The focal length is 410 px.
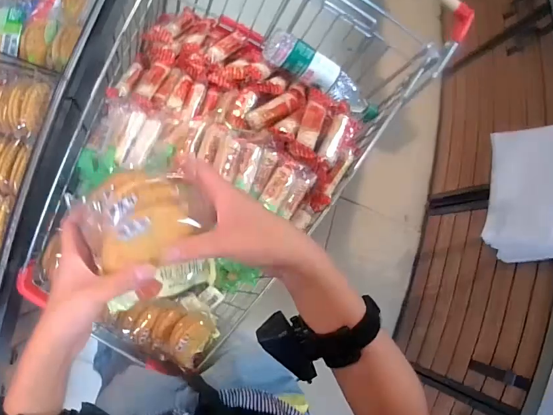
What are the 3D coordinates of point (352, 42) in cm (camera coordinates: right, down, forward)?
(14.6, -28.2, 66.5)

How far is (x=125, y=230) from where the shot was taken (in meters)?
0.287

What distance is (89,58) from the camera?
0.723m

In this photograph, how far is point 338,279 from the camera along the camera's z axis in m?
0.316

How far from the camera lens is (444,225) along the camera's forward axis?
4.808 feet

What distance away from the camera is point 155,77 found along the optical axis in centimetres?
65.3

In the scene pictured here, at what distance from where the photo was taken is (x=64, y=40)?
1.999ft

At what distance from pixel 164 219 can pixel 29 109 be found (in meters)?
0.352

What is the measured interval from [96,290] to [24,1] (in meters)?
0.613

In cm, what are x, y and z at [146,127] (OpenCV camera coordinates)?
(-19.3, -12.5, 59.4)

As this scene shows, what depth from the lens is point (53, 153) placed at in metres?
0.672

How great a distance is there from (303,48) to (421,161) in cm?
111.9

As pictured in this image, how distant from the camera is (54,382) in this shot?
277 mm

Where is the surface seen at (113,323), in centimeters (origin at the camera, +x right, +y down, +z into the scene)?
(-26.9, 19.6, 62.6)

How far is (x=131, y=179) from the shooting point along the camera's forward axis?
32.9 centimetres
